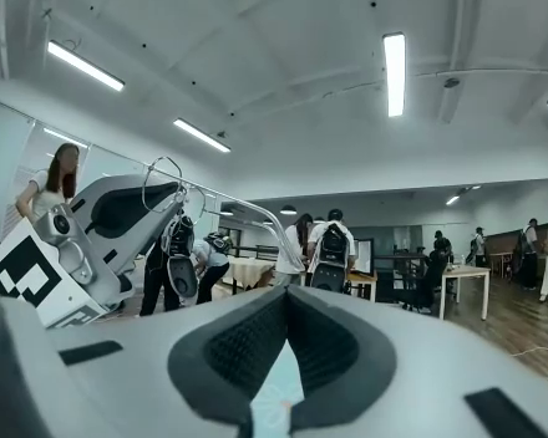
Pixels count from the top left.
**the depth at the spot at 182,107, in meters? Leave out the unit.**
3.28

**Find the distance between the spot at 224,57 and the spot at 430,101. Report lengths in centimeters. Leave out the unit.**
333

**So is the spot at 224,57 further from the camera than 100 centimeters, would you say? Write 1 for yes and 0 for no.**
1

